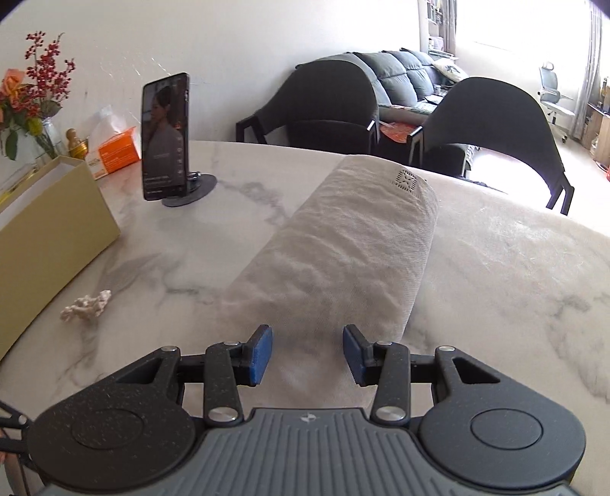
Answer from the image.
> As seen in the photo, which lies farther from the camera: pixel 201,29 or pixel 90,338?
pixel 201,29
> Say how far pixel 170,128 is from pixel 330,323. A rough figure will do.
312 mm
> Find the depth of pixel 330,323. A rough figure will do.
144 mm
